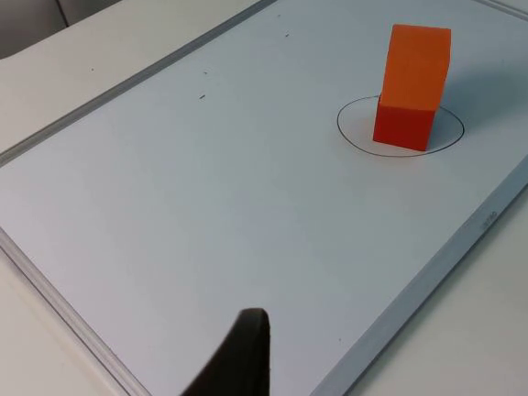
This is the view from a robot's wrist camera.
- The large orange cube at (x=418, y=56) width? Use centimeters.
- ~5.0 cm
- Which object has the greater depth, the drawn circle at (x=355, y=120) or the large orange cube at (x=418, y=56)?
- the drawn circle
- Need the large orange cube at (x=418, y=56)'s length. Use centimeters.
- ~10.9 cm
